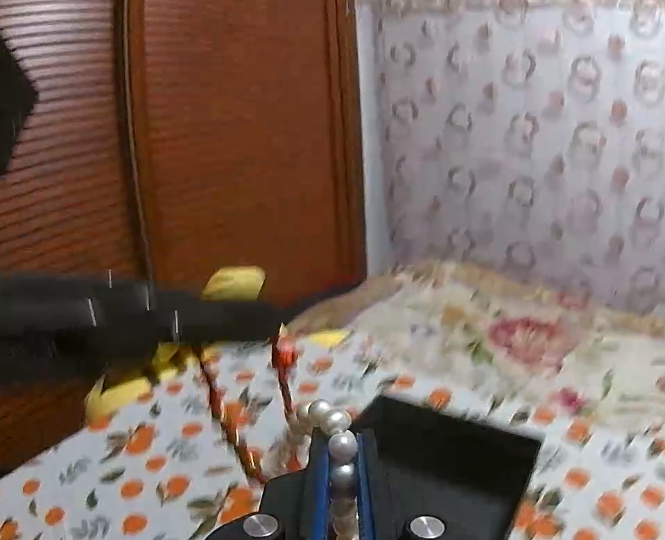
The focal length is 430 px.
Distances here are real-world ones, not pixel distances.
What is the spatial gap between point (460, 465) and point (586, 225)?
6.152ft

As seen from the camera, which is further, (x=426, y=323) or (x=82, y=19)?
(x=426, y=323)

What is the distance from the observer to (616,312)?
1.153m

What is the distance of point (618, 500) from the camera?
236 millimetres

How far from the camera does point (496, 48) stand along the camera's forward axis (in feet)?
5.874

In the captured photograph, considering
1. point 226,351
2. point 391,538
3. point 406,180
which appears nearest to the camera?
point 391,538

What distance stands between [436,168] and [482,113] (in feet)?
1.282

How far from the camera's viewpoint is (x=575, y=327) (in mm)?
1096

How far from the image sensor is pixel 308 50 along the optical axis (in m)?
1.184

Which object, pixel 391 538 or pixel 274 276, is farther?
pixel 274 276

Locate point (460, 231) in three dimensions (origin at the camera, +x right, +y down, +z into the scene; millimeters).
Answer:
(665, -215, 2168)

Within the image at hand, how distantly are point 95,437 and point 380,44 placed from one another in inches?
91.77

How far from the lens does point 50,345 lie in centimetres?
7.9

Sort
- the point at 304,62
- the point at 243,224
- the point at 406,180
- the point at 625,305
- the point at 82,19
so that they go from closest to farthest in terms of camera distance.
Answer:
1. the point at 82,19
2. the point at 243,224
3. the point at 304,62
4. the point at 625,305
5. the point at 406,180

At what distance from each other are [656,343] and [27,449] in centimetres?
163.0

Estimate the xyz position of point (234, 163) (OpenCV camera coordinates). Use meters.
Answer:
(-0.244, -0.274, 1.041)

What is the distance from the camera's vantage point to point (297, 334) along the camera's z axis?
1.043m

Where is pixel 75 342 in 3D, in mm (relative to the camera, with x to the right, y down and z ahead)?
(-60, 15, 85)

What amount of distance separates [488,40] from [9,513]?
7.566 ft

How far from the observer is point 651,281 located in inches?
63.07

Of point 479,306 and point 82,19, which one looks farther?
point 479,306

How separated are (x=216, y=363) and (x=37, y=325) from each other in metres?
0.427

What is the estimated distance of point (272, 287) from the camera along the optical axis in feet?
3.969
